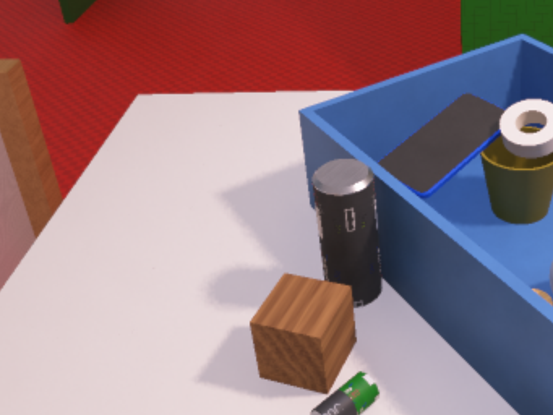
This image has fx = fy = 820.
1. Determine whether the cup near <519, 187> is located at a distance greater than 300 mm from the camera. Return a boolean.
true
2. depth from camera for point <295, 370>
Use mm. Tell me briefly.
Looks like 688 mm.
3. Let me know the depth of point <526, 269>. Use mm. Tell me briefly.
It's about 766 mm away.
4. Out of point <532, 414> and the phone near <445, 145>, which is closer in? Tell me briefly.
The closer one is point <532, 414>.
5. depth of point <265, 328>
Use mm. Tell me briefly.
Estimated at 675 mm.
6. Is point <471, 179> more in the foreground than point <274, 354>? Return a boolean.
false
7. Could you estimate how far point <237, 282> is from the camera, in mm? Tell me briefly.
Looks like 819 mm.
